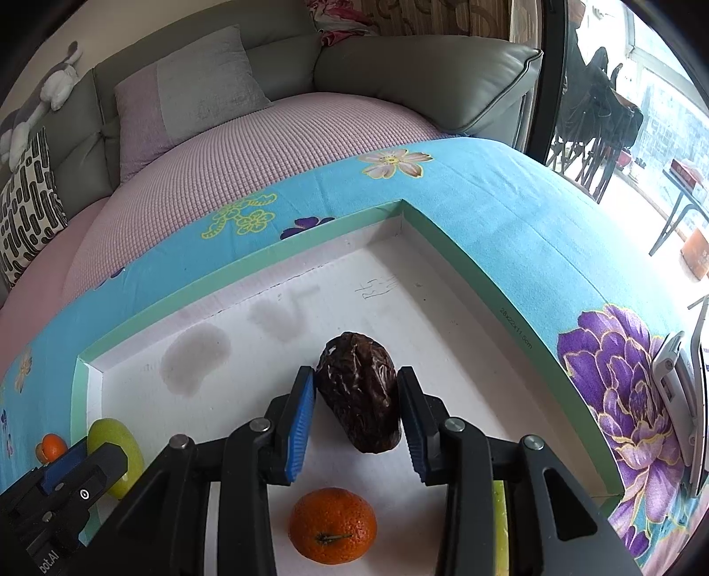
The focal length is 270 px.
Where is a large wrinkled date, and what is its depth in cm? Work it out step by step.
Position in the image: (355, 372)
Opposite edges: (333, 412), (395, 373)
Apparent span = √((395 - 333)² + (412 - 373)²) = 73 px
True span ≈ 3.1 cm
Distance = focal length × true span / apparent span = 270 × 3.1 / 73 = 11.5 cm
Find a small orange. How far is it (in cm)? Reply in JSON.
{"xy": [333, 524], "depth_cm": 7.5}
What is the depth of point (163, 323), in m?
0.159
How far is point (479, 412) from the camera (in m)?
0.120
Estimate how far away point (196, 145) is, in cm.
39.8
